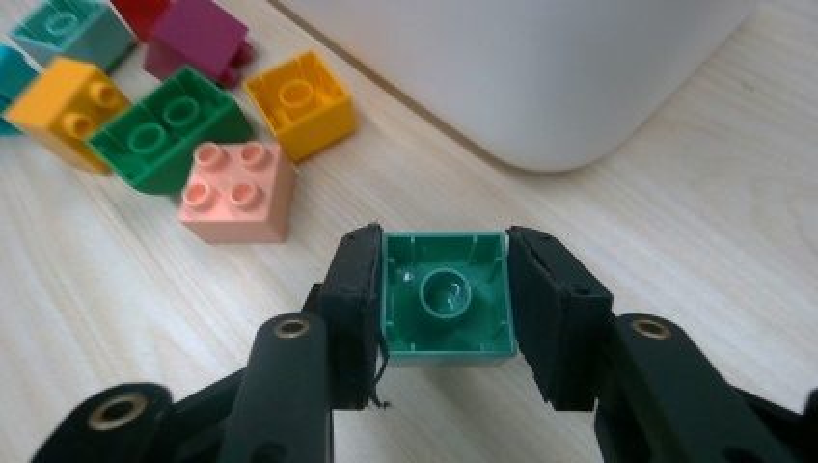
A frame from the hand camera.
Question: Give your best guess for how wide the pink block near x=236, y=195 is. In centimetres, please. Roughly is fine.
Answer: Roughly 4 centimeters.

Question: Which of the pink block near x=236, y=195 and the green block near x=188, y=114 is at the greater distance from the camera?
Answer: The green block.

Question: Please tell me the depth of the orange hollow brick near x=72, y=101 as seen from the camera. In centimetres, please. Roughly is fine.
Answer: Roughly 15 centimeters.

